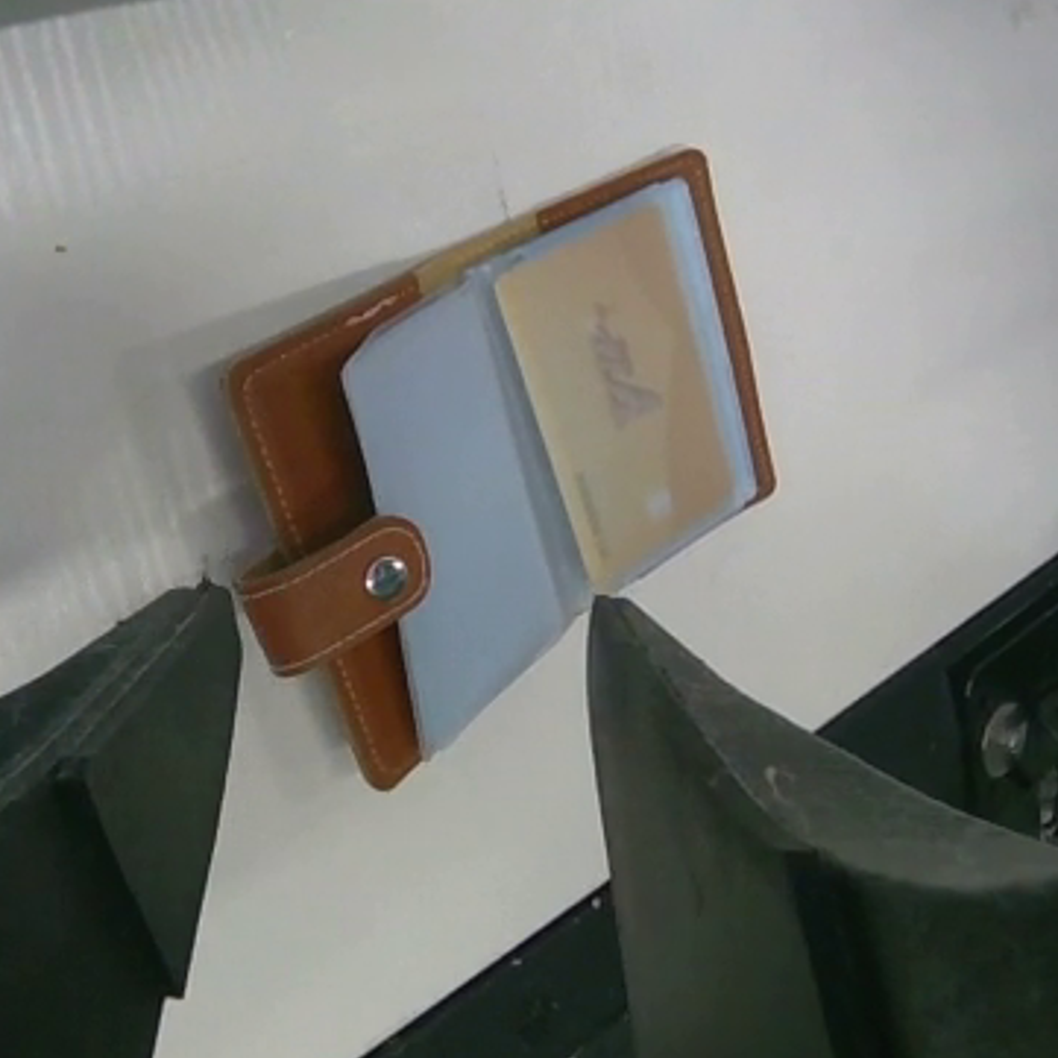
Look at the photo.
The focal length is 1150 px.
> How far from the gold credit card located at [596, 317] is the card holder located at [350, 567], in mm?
Estimated: 104 mm.
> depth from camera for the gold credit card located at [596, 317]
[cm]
28.6 cm or so.
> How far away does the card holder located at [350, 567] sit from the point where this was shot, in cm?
21.8 cm or so.
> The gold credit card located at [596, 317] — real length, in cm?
It's about 8.6 cm long.
